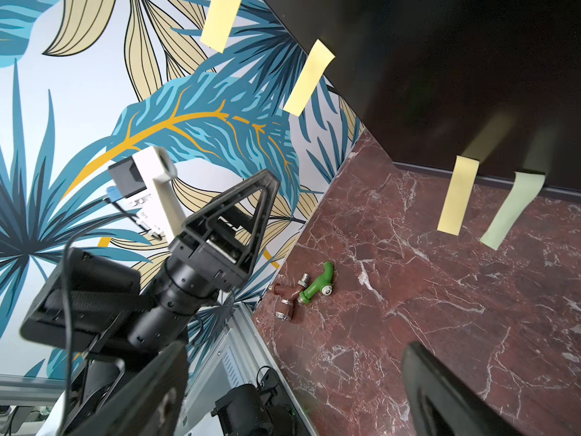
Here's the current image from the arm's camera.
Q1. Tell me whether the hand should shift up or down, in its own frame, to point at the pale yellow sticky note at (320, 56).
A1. Up.

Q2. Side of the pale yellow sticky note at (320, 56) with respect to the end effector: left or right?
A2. Right!

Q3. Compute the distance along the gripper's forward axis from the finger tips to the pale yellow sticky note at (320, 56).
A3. Approximately 183 mm.

